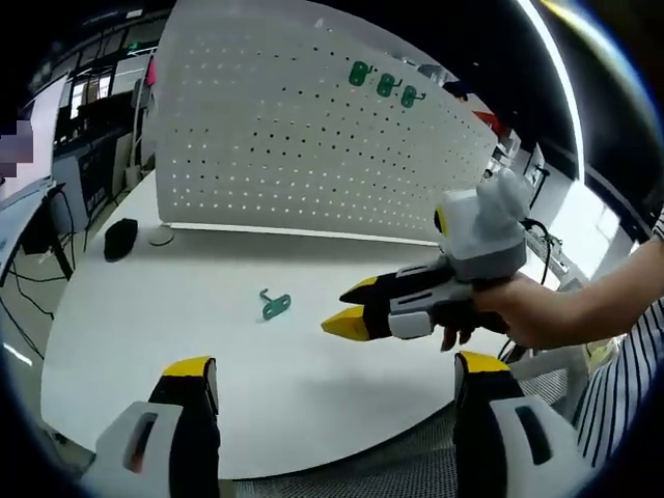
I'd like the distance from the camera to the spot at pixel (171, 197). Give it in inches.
About 11.4 inches
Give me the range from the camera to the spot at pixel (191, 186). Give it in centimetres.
About 29.4 centimetres
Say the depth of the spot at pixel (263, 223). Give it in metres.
About 0.386 metres
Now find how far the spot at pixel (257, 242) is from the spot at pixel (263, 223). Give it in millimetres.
About 38 millimetres
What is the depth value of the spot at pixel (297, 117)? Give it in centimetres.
About 28.3 centimetres
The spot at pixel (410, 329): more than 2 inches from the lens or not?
Yes
